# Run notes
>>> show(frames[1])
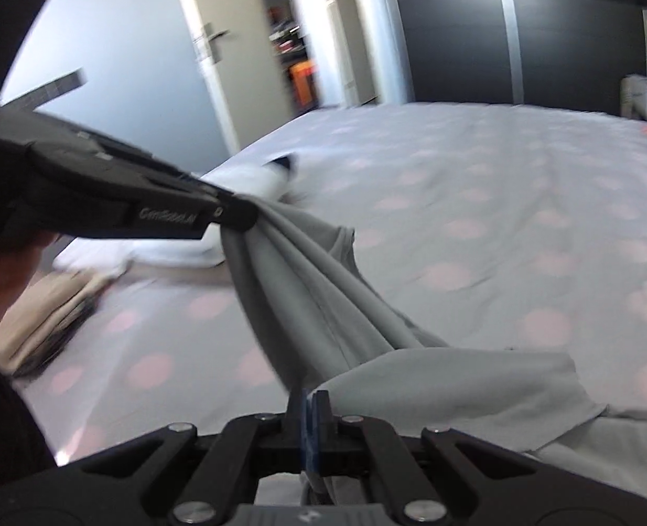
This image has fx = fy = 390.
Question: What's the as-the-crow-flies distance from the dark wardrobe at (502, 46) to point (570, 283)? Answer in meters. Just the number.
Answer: 2.14

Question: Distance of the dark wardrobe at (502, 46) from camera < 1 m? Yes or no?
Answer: no

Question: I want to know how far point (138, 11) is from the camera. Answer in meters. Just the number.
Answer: 1.60

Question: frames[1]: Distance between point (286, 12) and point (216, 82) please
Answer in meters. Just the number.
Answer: 2.57

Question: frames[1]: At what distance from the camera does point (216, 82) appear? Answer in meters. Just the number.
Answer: 2.12

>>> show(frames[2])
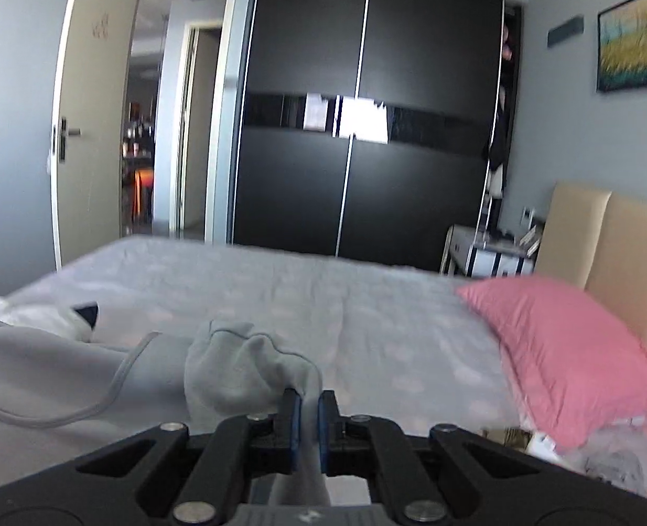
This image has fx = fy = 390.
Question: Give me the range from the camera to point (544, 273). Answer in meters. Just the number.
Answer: 1.58

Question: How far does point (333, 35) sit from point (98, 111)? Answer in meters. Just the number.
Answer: 1.60

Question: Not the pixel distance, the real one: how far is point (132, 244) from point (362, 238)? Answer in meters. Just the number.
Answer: 1.50

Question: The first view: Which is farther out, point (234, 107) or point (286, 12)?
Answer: point (286, 12)

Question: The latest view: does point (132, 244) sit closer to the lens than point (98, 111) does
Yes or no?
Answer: yes

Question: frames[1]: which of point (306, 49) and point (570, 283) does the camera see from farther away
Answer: point (306, 49)

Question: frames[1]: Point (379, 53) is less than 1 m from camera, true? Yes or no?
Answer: no

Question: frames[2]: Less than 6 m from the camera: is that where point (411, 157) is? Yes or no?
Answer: yes

